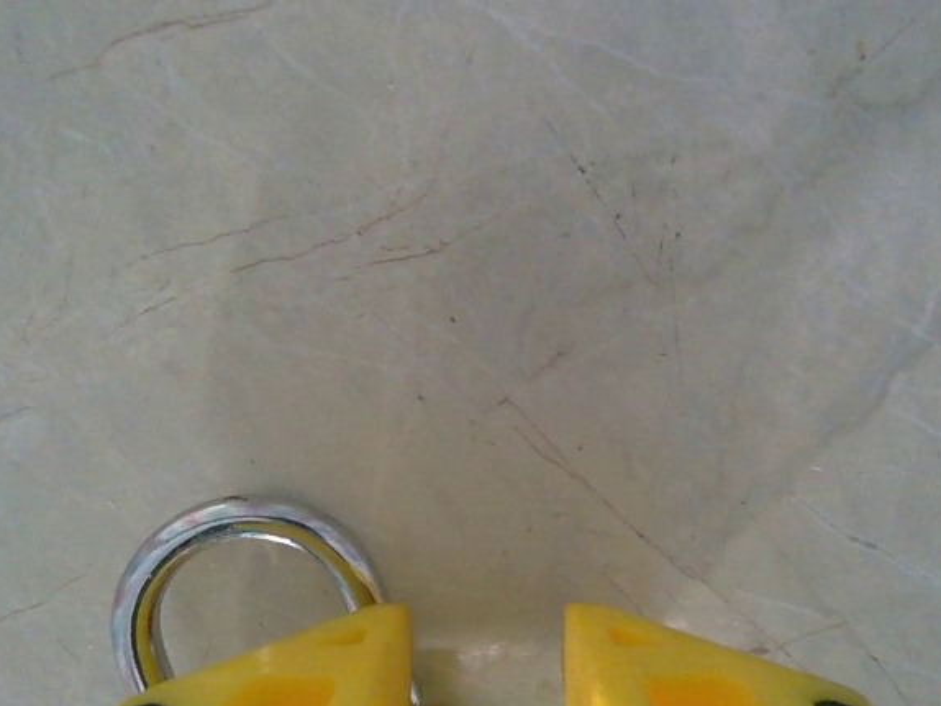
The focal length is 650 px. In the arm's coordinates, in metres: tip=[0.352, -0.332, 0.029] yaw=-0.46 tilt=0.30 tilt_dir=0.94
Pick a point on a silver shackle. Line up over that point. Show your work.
Silver shackle: at (238, 565)
Going straight down, the gripper lands at: (485, 613)
Offset right in the image: about -0.038 m
Offset up in the image: about 0.008 m
Image right, in the arm's axes = (cos(yaw), sin(yaw)) = (cos(-0.46), sin(-0.46)) = (0.896, -0.444)
Image up, in the arm's axes = (-sin(yaw), cos(yaw)) = (0.444, 0.896)
Move = offset right * image right + offset up * image up = -0.038 * (0.896, -0.444) + 0.008 * (0.444, 0.896) = (-0.030, 0.024) m
New position = tip + move = (0.352, -0.332) + (-0.030, 0.024) = (0.322, -0.308) m
Length of the move = sqrt((-0.030)^2 + 0.024^2) = 0.038 m
Lined up already (within 0.02 m)? 0.038 >= 0.02, so no
